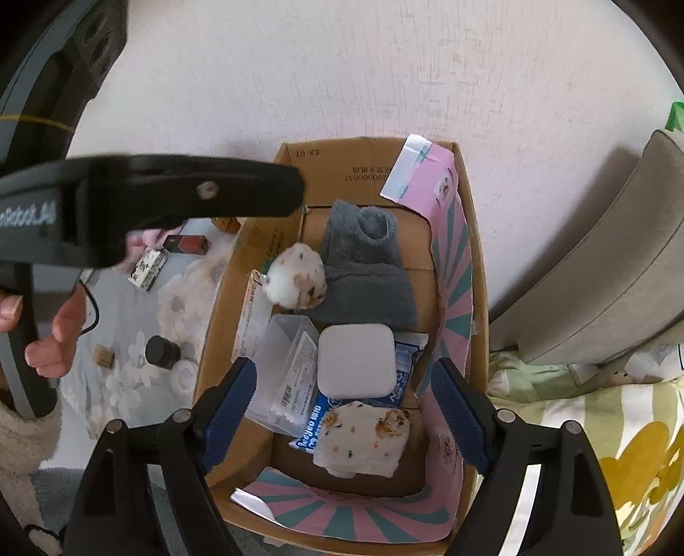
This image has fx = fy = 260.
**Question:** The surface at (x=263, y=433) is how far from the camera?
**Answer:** 0.182m.

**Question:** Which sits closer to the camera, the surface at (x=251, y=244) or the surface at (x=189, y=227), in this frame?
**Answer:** The surface at (x=251, y=244).

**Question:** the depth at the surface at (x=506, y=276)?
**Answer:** 0.392m.

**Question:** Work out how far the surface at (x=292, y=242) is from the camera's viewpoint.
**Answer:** 0.264m.

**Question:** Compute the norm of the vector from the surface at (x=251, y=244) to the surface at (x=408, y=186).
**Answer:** 0.167m.

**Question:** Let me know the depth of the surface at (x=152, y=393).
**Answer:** 0.238m.

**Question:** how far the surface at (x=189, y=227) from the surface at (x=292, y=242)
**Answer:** 0.201m.

